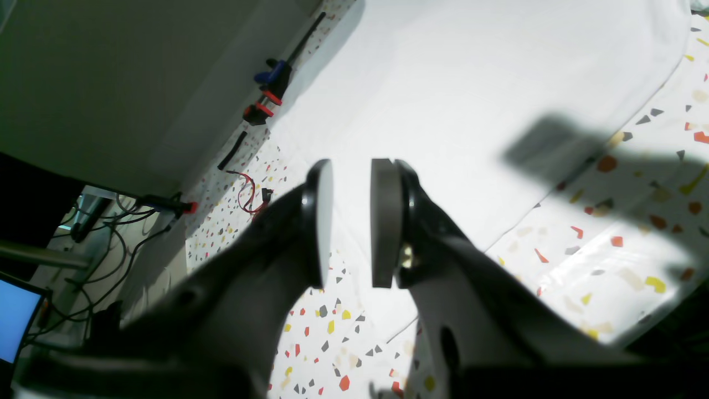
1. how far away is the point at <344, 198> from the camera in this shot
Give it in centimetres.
41.2 cm or so.
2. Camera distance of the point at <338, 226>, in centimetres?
I'd say 40.0 cm.
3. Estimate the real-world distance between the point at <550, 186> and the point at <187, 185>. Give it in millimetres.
That's roughly 787 mm.
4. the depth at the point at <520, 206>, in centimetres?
Roughly 26.0 cm.
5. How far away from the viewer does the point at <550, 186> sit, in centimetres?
The point at <550, 186> sits about 25.0 cm away.
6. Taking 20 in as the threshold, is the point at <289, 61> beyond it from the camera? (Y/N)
Y
